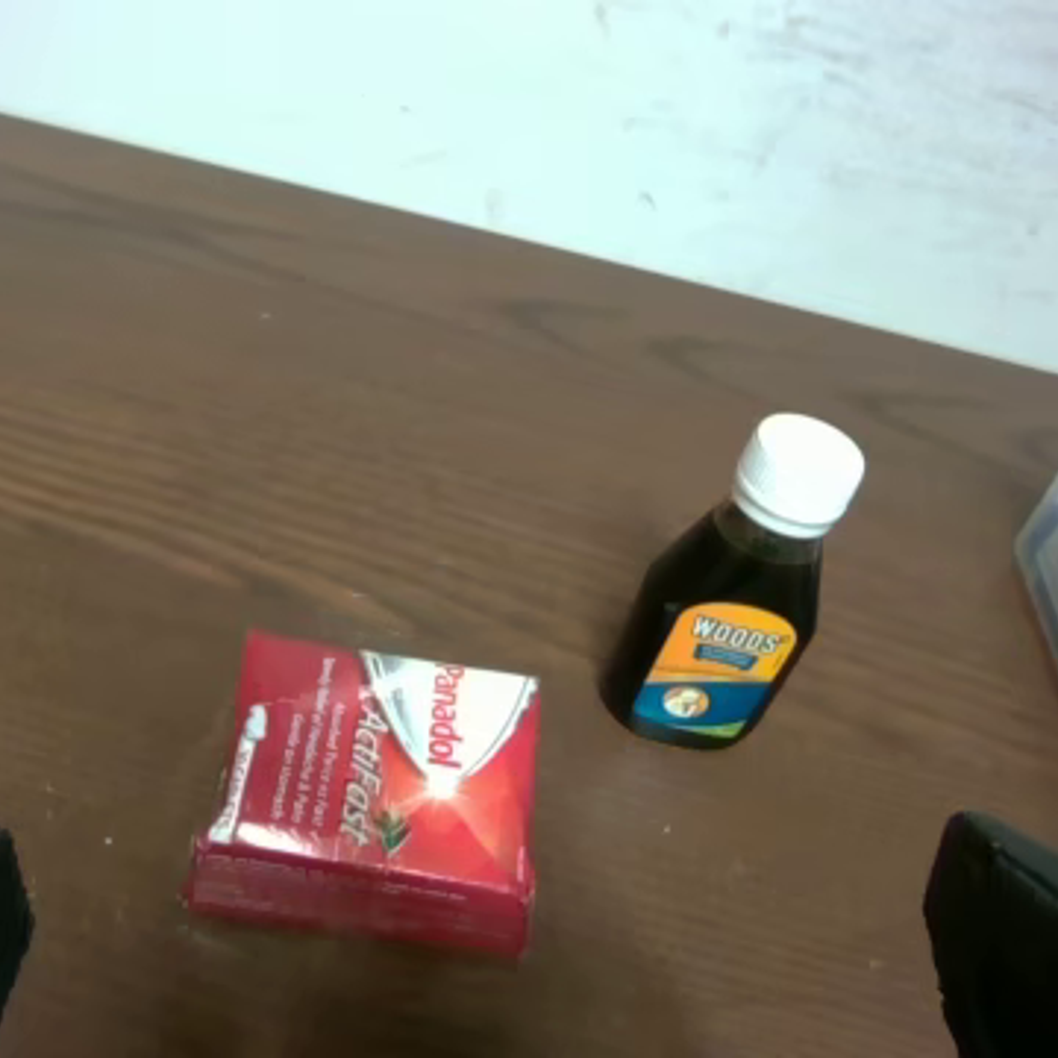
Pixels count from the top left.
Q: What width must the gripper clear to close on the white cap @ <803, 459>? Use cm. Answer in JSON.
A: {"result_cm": 2.9}
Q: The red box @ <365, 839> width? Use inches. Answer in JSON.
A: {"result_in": 3.0}
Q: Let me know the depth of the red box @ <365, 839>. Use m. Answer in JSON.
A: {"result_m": 0.231}
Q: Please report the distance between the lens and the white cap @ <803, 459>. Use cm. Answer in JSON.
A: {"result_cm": 25.1}
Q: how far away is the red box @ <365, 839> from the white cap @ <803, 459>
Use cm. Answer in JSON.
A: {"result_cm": 14.8}
